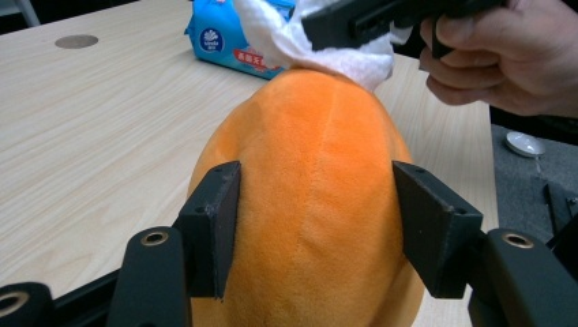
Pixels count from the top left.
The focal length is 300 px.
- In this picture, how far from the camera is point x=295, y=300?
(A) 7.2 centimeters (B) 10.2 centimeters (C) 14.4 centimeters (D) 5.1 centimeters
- A
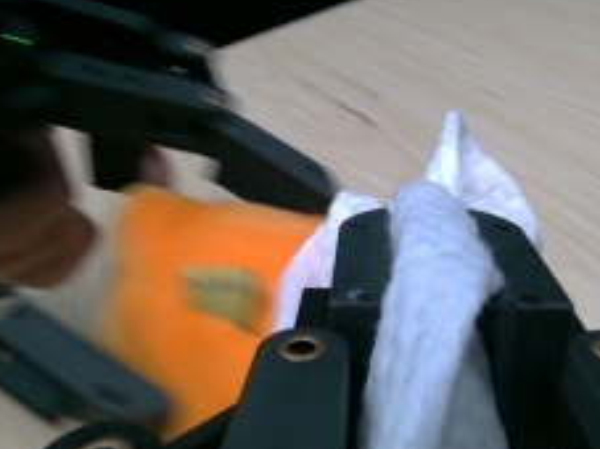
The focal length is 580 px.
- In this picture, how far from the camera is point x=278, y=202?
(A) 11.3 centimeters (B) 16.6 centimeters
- B
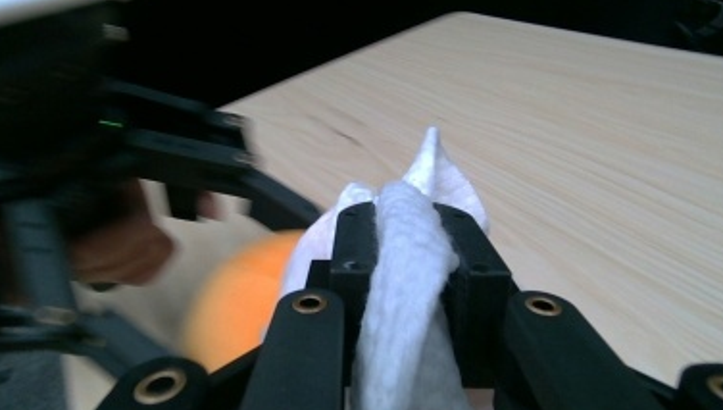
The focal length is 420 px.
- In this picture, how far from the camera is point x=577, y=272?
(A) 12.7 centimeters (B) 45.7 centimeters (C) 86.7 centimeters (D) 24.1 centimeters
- D
